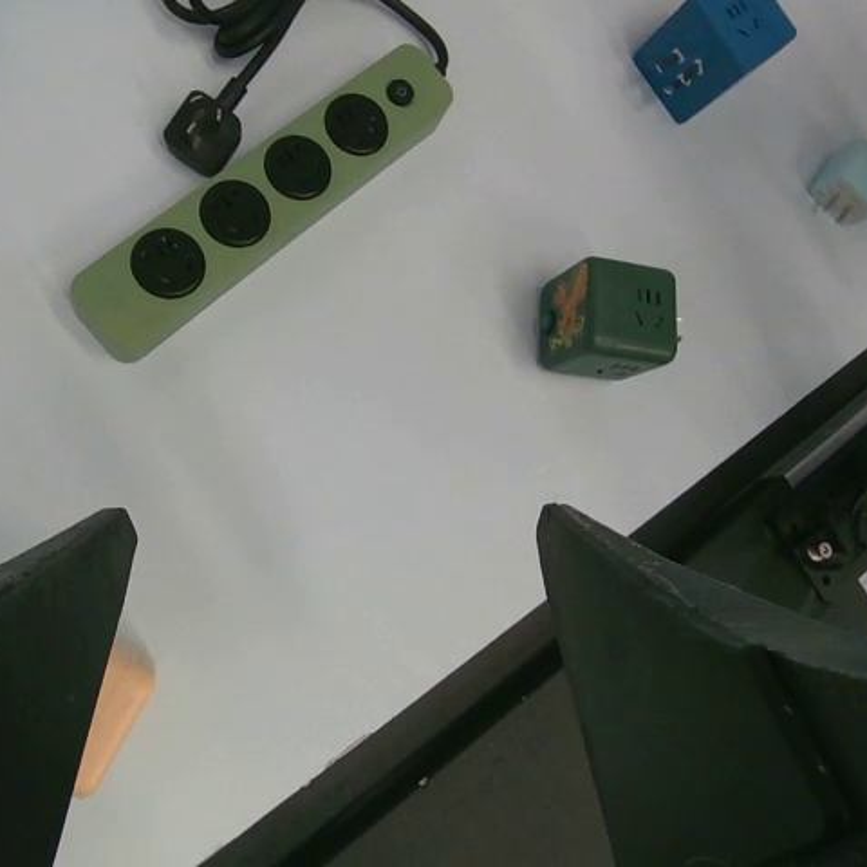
Which direction, left or right as seen by the camera, moves the plug at 203,134 horizontally farther from the dark green cube adapter at 609,326?
Answer:
left
With 12 o'clock as straight ahead, which is closer to the direction of the plug at 203,134 for a viewer in front of the camera looking back at it: 9 o'clock or 3 o'clock?
Answer:
3 o'clock
